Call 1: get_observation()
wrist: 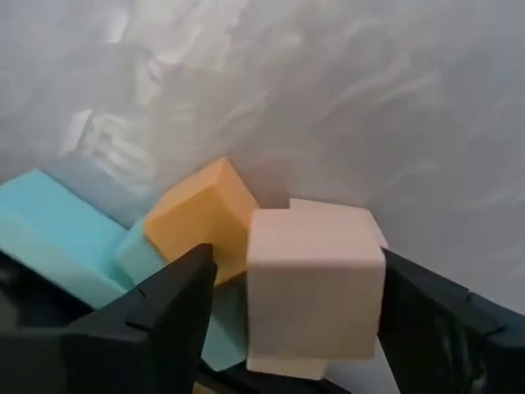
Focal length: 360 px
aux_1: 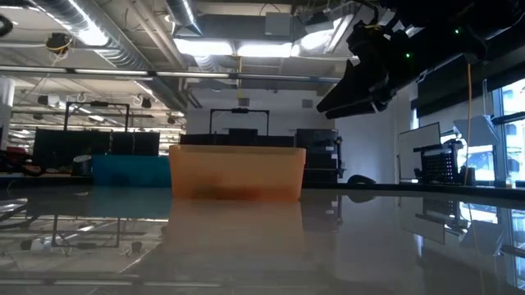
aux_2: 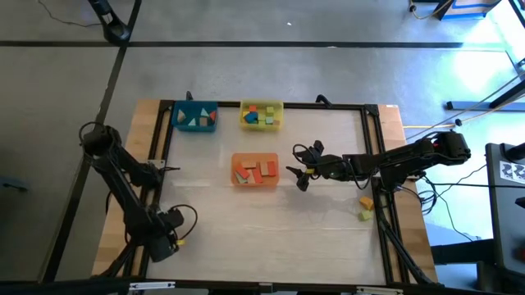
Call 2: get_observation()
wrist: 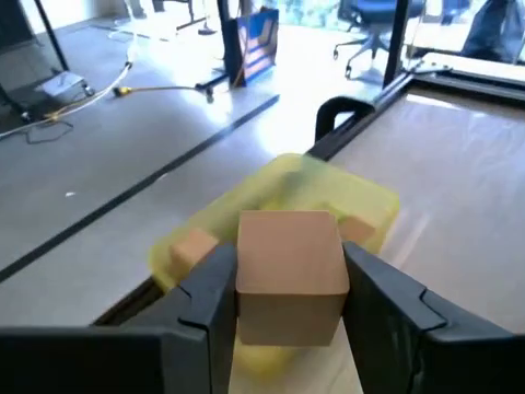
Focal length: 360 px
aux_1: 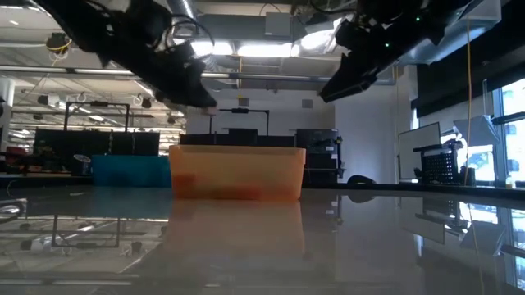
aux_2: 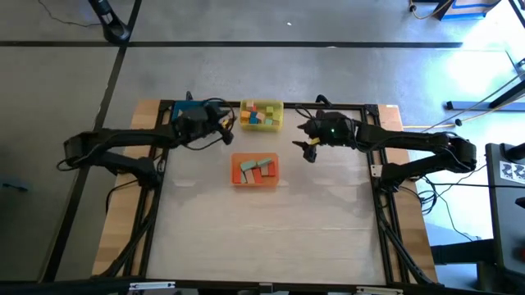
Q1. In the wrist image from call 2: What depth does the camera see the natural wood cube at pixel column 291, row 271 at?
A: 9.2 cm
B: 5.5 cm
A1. A

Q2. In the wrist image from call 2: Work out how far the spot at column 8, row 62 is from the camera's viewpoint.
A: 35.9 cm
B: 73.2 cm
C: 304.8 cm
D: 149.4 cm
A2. C

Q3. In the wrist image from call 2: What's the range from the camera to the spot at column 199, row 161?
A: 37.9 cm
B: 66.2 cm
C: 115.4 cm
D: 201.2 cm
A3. D

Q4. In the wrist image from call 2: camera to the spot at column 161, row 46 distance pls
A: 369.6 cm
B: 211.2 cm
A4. A

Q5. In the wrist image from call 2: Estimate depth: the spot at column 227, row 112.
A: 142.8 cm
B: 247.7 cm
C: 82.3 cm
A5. B

